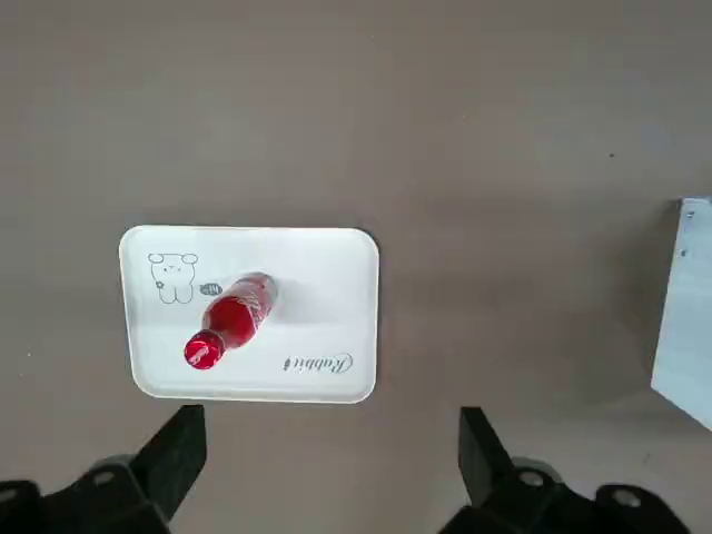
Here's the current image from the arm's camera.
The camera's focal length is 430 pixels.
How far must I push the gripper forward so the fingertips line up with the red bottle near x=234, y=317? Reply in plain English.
Measured along the approach axis, the fingertips are short of the red bottle near x=234, y=317 by 237 mm.
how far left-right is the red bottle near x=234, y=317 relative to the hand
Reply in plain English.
Seen from the wrist camera, the red bottle near x=234, y=317 is offset from the fingertips by 109 mm to the left.
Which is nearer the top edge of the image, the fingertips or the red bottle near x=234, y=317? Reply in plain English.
The red bottle near x=234, y=317 is closer to the top edge than the fingertips.
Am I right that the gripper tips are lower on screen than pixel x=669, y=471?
No.
